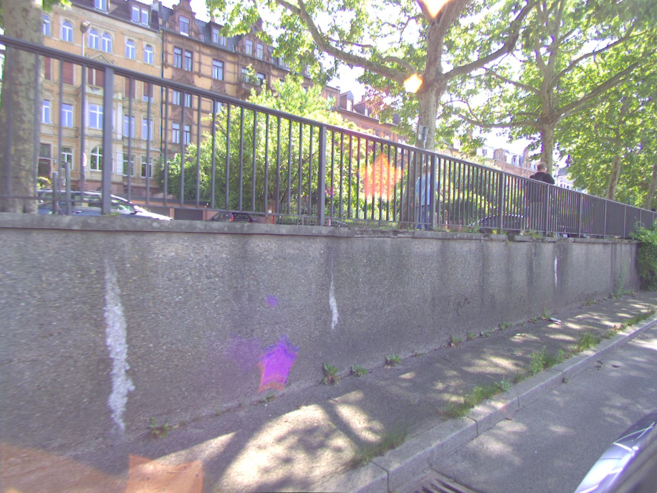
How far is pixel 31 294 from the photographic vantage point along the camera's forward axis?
224cm

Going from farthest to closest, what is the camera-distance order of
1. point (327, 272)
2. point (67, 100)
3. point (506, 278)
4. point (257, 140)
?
1. point (506, 278)
2. point (327, 272)
3. point (257, 140)
4. point (67, 100)

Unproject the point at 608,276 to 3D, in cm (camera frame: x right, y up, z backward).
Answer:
(681, -69, -1051)

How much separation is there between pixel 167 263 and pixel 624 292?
455 inches

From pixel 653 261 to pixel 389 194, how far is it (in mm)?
11690

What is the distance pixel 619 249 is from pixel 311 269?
35.2 ft

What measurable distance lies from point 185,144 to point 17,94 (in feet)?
3.51

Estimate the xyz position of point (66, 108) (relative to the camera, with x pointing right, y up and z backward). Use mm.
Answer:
(-1643, 836, -2434)

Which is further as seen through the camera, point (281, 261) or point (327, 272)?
point (327, 272)

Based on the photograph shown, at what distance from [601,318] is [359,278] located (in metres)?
5.96

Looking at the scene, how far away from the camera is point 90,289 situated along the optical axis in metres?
2.46

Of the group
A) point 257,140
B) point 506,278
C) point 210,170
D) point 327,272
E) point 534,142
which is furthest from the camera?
point 210,170

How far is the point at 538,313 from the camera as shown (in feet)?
24.5

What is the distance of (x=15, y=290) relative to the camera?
86.2 inches

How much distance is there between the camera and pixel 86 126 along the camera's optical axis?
2.56m

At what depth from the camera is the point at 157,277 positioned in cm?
277

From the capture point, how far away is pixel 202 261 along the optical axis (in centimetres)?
297

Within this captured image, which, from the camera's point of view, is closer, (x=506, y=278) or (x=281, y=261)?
(x=281, y=261)

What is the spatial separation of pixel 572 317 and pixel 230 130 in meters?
7.13

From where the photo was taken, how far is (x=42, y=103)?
91.6 inches

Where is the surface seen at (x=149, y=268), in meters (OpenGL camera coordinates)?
(-1.24, -0.15, -2.73)

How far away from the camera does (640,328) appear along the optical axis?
7.19m

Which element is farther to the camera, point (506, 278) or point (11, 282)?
point (506, 278)
